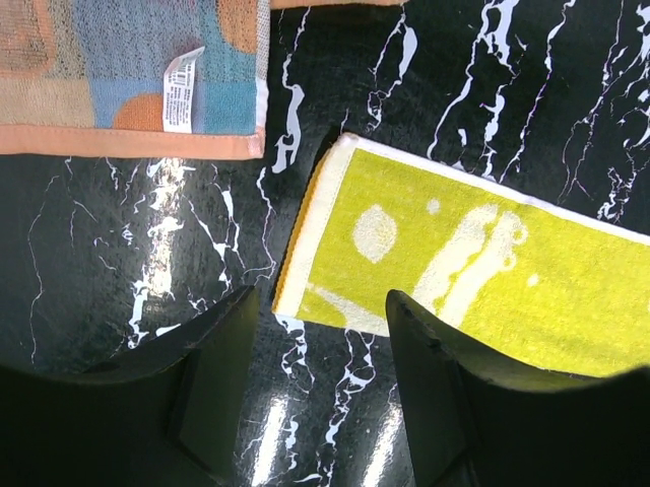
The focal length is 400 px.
How far apart are the fingertips and the whole yellow towel at pixel (x=544, y=281)? Report lengths in millimeters.
Answer: 218 mm
